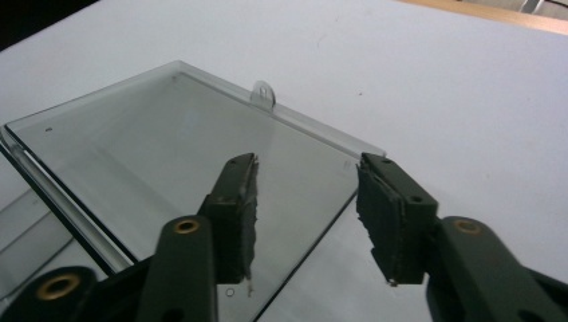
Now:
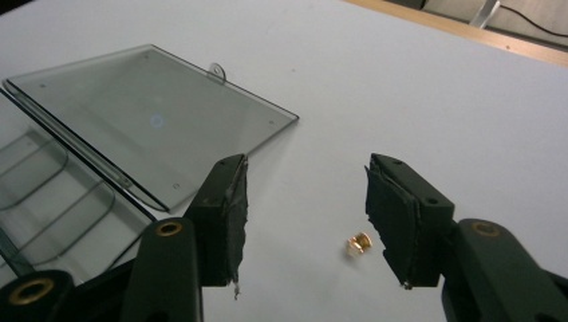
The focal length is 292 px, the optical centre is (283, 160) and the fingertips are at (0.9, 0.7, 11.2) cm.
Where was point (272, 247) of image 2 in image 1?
out of view
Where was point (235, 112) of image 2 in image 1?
[290, 147]
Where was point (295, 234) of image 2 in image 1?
out of view
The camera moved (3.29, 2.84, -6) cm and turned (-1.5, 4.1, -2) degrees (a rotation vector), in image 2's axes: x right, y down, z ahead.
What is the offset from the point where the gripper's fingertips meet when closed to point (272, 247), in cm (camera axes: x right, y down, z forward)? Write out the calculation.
In image 1: out of view, so can't triangulate
Depth by eye: about 17.7 cm
Right of the camera = (x - centre x) * depth / focal length = (272 - 283) * 17.7 / 292 = -0.7 cm
Down from the camera = (y - centre y) * depth / focal length = (247 - 160) * 17.7 / 292 = 5.3 cm
From the fingertips = (right, down, depth) - fingertips = (-0.7, 5.3, 17.7) - (0.9, 0.7, 11.2) = (-1.6, 4.6, 6.5) cm
If I closed now, would that point be between the fingertips? no
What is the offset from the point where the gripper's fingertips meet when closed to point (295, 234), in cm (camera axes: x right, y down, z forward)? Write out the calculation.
In image 1: out of view, so can't triangulate
Depth by eye: about 18.1 cm
Right of the camera = (x - centre x) * depth / focal length = (295 - 283) * 18.1 / 292 = 0.7 cm
Down from the camera = (y - centre y) * depth / focal length = (234 - 160) * 18.1 / 292 = 4.6 cm
From the fingertips = (right, down, depth) - fingertips = (0.7, 4.6, 18.1) - (0.9, 0.7, 11.2) = (-0.2, 3.9, 6.9) cm
If I closed now, would that point be between the fingertips? no
